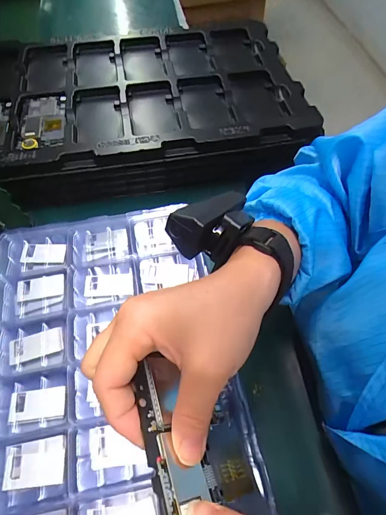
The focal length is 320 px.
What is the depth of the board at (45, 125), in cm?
48.2
